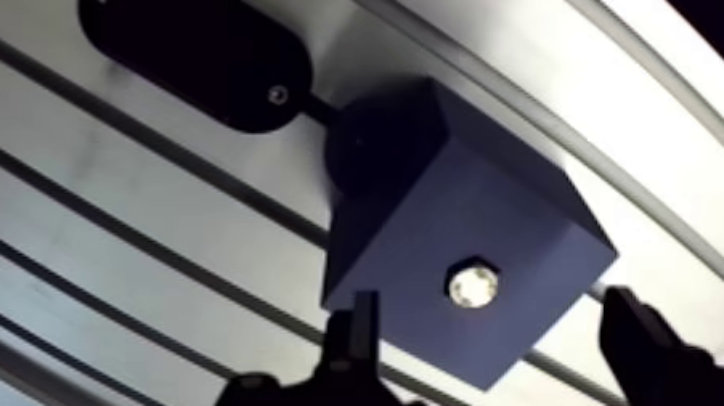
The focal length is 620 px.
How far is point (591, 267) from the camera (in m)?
0.203
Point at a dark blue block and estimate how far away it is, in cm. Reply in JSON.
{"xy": [455, 198], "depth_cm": 18.9}
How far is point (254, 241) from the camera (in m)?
0.277
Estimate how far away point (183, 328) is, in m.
0.301
